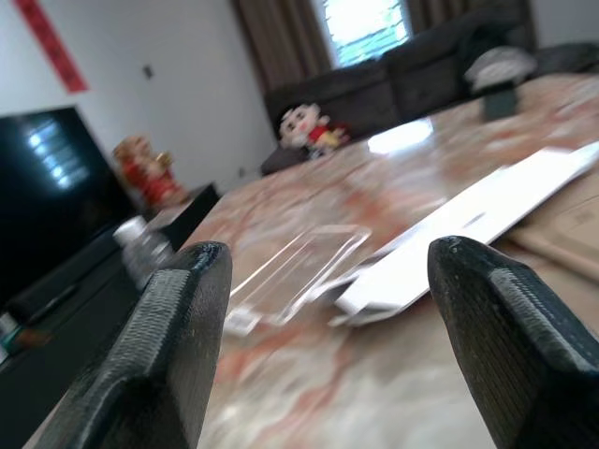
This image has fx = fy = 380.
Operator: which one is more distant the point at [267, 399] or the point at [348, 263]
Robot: the point at [348, 263]
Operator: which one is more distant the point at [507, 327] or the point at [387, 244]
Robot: the point at [387, 244]
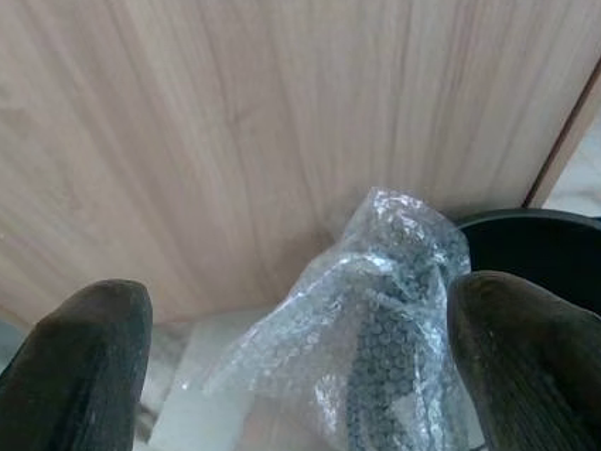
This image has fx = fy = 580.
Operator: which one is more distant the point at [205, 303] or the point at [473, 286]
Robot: the point at [205, 303]
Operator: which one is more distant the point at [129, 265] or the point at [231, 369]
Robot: the point at [129, 265]
